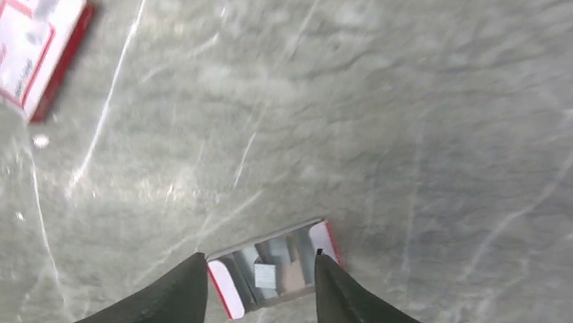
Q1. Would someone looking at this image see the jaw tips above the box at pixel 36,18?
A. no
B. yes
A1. A

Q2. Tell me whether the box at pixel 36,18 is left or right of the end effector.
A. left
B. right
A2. A

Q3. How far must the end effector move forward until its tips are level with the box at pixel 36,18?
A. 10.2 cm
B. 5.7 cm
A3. A

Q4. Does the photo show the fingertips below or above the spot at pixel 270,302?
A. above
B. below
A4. A

